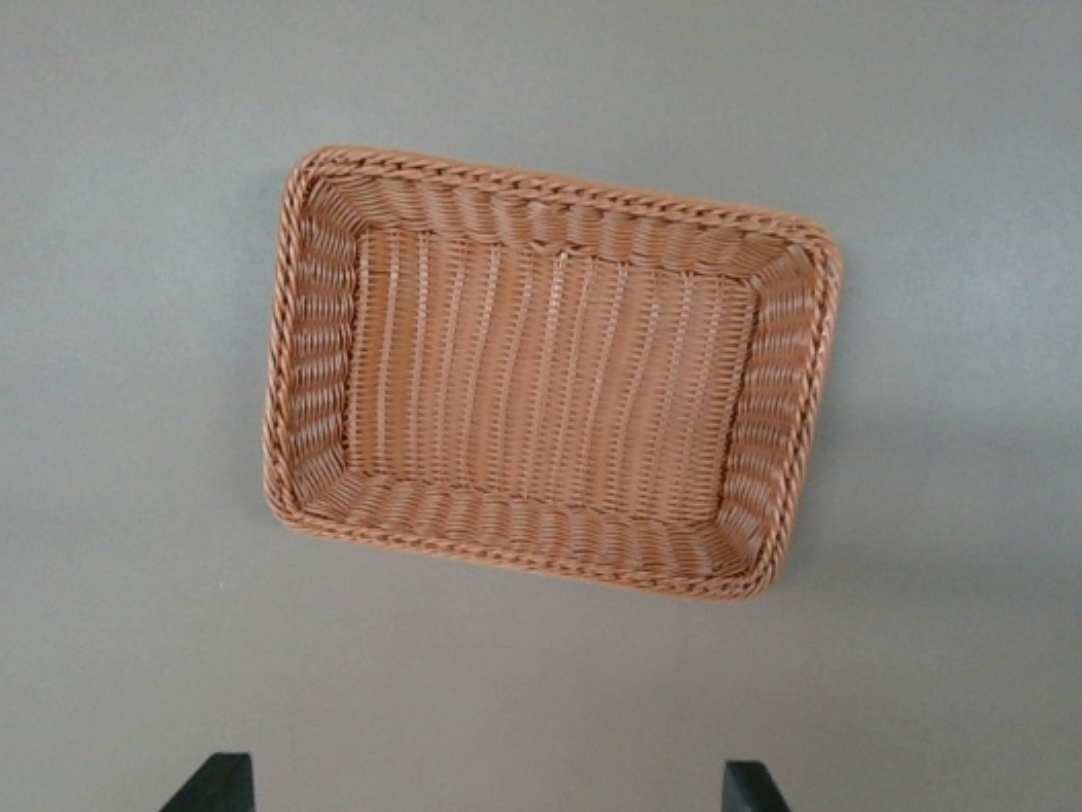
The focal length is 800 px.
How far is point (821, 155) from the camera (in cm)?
51.9
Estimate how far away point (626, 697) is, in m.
0.604
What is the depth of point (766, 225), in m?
0.472
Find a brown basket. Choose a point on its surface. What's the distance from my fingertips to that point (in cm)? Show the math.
Where the fingertips would meet: at (489, 803), depth ~ 16.4 cm
Brown basket: at (539, 371), depth ~ 55.6 cm
Ahead = object depth - fingertip depth = 55.6 - 16.4 = 39.2 cm
Right of the fingertips ~ 1.1 cm
Down from the fingertips ~ -15.4 cm
Distance = sqrt(ahead**2 + right**2 + down**2) = sqrt(39.2**2 + 1.1**2 + (-15.4)**2) = 42.1 cm
